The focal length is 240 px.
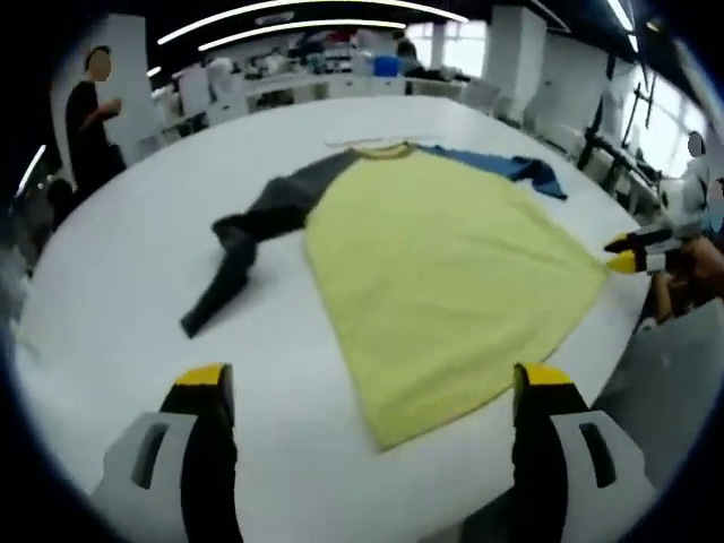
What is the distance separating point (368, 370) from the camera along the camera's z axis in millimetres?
166

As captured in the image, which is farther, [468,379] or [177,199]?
[177,199]

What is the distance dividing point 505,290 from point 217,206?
40.3 cm

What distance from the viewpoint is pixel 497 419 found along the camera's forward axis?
136mm

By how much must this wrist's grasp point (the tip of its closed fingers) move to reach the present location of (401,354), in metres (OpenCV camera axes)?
(0.025, 0.016, 0.049)

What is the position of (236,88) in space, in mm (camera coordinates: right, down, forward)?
(-1168, -1550, 1414)

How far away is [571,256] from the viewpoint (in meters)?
0.247

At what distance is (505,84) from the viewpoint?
8.904 feet

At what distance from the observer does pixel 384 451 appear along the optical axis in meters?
0.126

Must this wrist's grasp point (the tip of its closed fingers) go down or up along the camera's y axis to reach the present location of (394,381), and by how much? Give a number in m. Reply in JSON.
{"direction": "down", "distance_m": 0.032}

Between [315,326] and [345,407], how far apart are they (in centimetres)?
7.2

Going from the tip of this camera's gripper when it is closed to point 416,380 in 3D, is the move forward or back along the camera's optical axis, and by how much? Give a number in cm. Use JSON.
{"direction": "forward", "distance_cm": 3.4}

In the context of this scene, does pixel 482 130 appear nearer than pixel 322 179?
No

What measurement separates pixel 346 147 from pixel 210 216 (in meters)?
0.290

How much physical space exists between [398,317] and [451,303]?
50mm

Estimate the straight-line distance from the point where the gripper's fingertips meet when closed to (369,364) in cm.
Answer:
5.0

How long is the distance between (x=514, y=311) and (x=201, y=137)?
104.4cm

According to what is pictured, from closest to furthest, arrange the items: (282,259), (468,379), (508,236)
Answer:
(468,379) → (282,259) → (508,236)

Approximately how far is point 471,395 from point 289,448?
13.7cm

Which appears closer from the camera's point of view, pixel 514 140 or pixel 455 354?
pixel 455 354

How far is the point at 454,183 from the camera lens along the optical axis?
13.42 inches

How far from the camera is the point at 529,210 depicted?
308mm

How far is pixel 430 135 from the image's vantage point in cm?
51.3

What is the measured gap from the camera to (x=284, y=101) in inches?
139.48

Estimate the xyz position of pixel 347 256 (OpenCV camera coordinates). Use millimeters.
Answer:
(-23, -11, 241)

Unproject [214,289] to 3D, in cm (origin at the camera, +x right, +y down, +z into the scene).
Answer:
(-14.4, 2.0, 18.6)

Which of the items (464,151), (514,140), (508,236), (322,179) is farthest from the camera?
(514,140)
